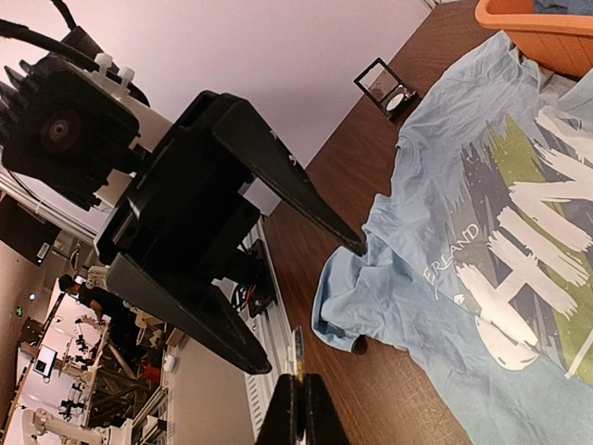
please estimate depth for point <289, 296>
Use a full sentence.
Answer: The camera is separated from point <289, 296> by 506 mm.
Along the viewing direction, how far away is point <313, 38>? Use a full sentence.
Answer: From where the picture was taken, point <313, 38> is about 631 mm away.
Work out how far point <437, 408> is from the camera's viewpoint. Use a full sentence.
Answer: The range from the camera to point <437, 408> is 225 mm.
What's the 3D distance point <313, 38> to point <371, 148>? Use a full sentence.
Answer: Between point <313, 38> and point <371, 148>, the distance is 320 mm.
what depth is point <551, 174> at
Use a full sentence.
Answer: The z-distance from the camera to point <551, 174> is 235 mm.
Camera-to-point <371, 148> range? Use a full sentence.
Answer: In this image, the depth of point <371, 148> is roughly 527 mm.
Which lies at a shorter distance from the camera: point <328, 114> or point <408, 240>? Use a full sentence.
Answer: Between point <328, 114> and point <408, 240>, the one closer to the camera is point <408, 240>.
